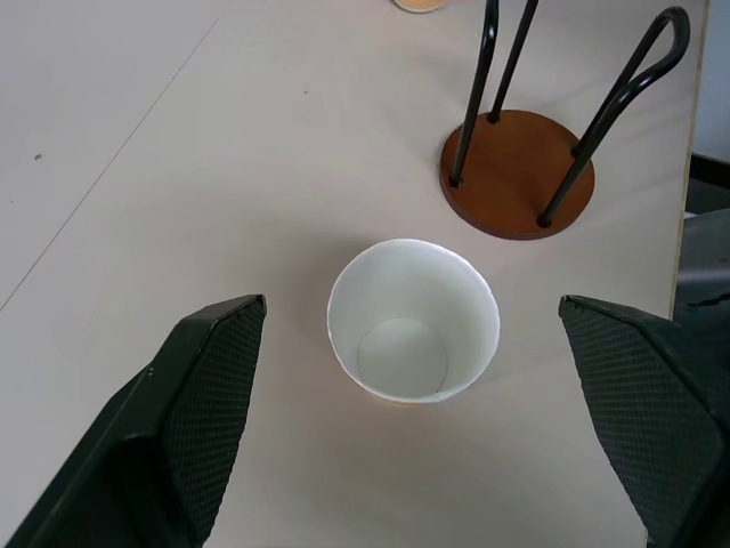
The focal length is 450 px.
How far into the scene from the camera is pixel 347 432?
245mm

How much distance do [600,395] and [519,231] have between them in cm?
21.9

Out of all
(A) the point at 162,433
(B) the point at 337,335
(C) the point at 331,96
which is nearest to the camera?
(A) the point at 162,433

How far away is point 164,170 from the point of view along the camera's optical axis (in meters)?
0.325

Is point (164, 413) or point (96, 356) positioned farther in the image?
point (96, 356)

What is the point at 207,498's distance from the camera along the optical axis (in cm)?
7.2

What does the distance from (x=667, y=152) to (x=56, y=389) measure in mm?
436

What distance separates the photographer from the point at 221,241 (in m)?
0.299

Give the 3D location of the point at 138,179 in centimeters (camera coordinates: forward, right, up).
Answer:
(32.1, -16.3, 6.9)

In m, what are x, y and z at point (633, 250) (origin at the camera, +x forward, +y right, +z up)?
(0.294, 0.177, 0.017)

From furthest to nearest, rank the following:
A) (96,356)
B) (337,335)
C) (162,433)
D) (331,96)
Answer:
(331,96), (96,356), (337,335), (162,433)

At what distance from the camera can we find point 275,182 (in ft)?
1.046

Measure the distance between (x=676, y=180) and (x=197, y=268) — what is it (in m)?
0.336

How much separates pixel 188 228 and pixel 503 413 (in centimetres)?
23.2

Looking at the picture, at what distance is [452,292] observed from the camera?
225mm

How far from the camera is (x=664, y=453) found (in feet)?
0.225

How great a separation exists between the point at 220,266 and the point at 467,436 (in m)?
0.183

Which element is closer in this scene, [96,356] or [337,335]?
[337,335]

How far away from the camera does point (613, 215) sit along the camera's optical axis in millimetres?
305

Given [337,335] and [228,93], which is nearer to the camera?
[337,335]

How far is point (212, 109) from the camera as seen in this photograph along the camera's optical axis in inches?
13.72

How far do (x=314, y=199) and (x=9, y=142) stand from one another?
23.9 centimetres

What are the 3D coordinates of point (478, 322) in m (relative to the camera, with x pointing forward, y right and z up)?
(0.212, 0.054, -0.022)
